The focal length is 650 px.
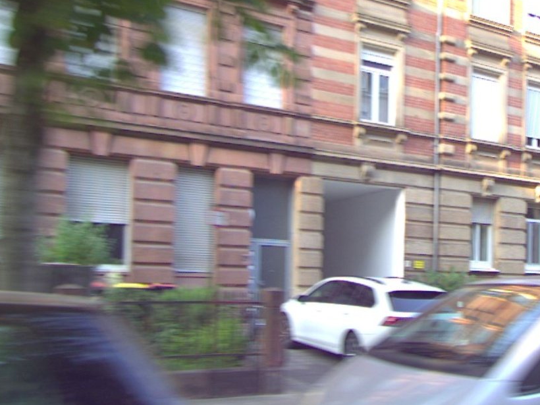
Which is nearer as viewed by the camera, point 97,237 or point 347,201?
point 97,237

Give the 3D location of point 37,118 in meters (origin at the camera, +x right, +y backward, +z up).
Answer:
(-1.57, -4.86, 0.54)

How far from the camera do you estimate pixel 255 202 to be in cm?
1636

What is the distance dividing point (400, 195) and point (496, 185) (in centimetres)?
329

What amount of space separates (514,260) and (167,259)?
407 inches

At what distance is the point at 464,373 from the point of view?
11.8ft

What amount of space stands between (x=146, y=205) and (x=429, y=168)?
25.6ft

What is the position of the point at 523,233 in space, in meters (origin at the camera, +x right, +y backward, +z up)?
(7.91, -19.38, -0.87)

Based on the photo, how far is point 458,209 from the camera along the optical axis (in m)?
18.0

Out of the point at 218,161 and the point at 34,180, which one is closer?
the point at 34,180

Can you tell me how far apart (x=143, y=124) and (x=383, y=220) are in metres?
7.33

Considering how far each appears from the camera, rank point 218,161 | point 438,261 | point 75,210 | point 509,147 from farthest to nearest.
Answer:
point 509,147, point 438,261, point 218,161, point 75,210

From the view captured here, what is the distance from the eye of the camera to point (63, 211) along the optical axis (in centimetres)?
1200

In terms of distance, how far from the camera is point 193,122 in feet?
51.0

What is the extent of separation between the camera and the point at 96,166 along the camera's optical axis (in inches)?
588

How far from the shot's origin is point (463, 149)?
18285mm

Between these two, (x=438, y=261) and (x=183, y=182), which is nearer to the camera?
(x=183, y=182)

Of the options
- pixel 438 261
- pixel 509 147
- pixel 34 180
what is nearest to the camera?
pixel 34 180

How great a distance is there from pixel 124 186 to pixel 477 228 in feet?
34.4

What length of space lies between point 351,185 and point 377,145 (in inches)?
79.3

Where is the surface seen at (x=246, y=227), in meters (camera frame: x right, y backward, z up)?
(-0.52, -15.82, -0.58)

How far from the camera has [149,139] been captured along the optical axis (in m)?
15.0

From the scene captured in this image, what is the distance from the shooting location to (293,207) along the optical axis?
1642 cm
